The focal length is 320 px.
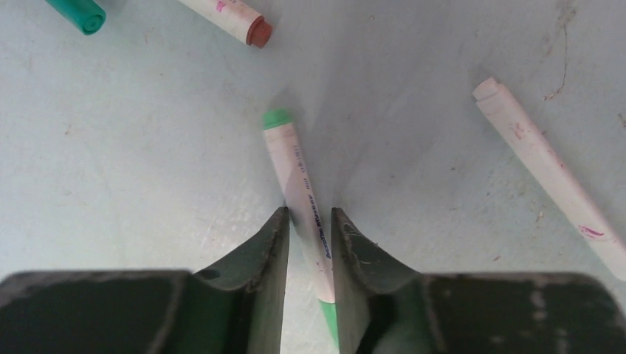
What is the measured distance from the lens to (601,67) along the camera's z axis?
0.455 ft

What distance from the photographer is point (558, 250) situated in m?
0.157

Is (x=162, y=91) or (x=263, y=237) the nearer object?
(x=263, y=237)

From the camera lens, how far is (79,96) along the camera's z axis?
0.141 m

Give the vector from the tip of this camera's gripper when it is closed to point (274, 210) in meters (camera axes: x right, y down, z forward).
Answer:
(-0.018, -0.002, 0.003)

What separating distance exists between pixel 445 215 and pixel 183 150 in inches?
5.03

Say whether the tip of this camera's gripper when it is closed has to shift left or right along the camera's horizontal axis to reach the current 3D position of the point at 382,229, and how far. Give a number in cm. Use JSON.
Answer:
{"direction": "right", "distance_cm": 3.5}

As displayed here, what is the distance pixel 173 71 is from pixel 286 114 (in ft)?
0.174

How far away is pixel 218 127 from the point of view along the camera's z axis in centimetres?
14.4

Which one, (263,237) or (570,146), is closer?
(263,237)

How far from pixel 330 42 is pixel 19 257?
7.26 inches

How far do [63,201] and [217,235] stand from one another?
7.6cm

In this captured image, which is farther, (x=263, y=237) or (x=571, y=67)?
(x=571, y=67)

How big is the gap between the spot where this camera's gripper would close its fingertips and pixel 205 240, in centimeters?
5.4

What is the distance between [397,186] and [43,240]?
0.577ft

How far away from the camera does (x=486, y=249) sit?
0.514 ft

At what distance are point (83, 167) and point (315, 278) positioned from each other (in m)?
0.122

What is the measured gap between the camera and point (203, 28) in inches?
5.32

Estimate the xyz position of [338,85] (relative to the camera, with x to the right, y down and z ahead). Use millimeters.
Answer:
(11, -41, 140)

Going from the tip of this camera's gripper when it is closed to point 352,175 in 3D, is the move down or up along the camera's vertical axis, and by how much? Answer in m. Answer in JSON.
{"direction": "up", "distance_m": 0.019}

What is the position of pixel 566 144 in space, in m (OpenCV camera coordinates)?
(0.117, -0.016, 0.146)

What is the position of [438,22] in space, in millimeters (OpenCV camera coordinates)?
(53, -67, 135)

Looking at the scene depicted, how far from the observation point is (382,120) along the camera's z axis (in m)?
0.143

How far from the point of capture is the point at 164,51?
0.450ft

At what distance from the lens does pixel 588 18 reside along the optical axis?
0.441 feet
